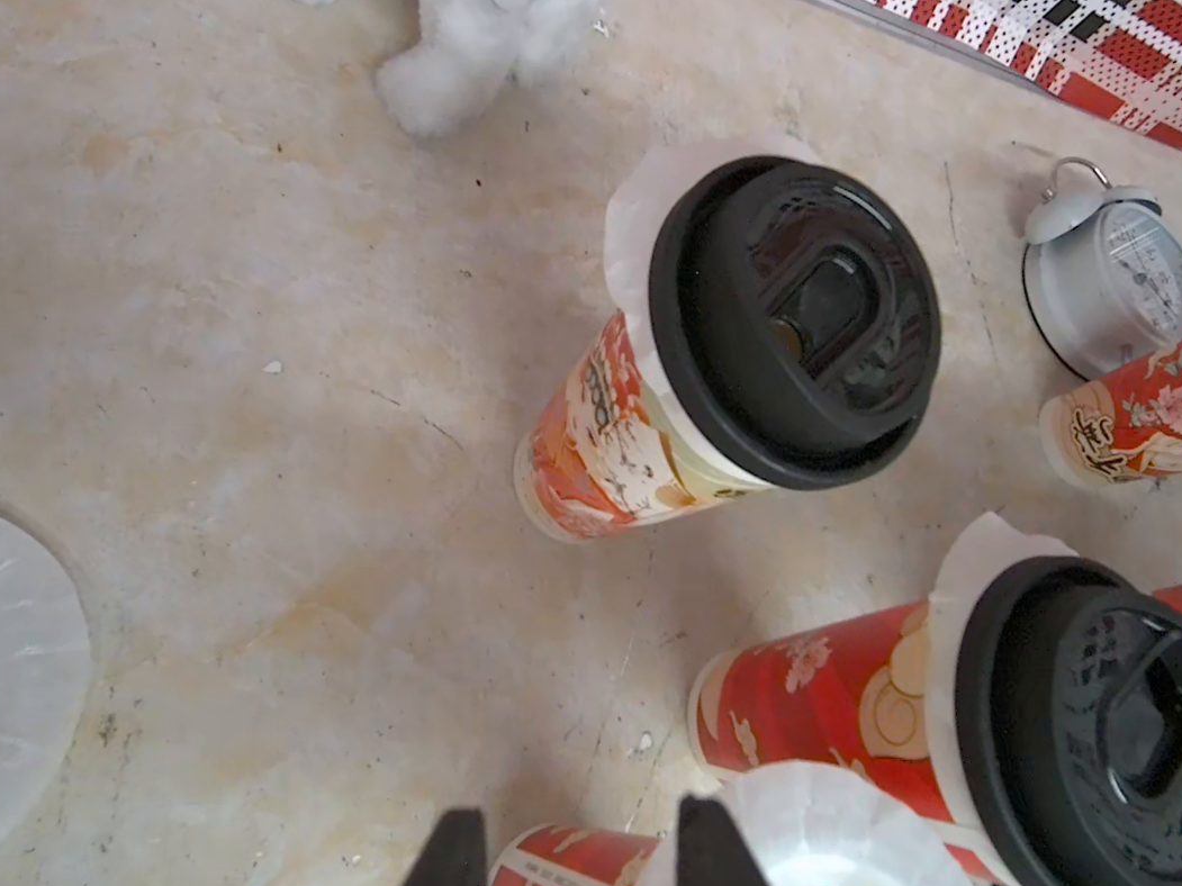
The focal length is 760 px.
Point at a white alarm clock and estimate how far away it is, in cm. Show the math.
Position in the image: (1110, 278)
Edges: (1028, 300), (1164, 224)
Apparent span = √((1164 - 1028)² + (300 - 224)²) = 156 px
Actual span ≈ 11.2 cm
Depth = focal length × actual span / apparent span = 760 × 11.2 / 156 = 54.6 cm
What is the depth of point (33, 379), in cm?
28.6
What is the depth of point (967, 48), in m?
0.649
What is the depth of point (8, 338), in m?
0.287
